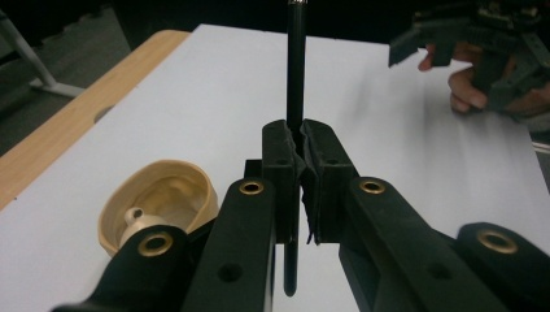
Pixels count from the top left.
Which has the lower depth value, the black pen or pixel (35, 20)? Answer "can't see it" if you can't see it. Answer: The black pen
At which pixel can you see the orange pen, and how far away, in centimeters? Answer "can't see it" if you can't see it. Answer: can't see it
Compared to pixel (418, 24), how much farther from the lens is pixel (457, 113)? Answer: 7.4 cm
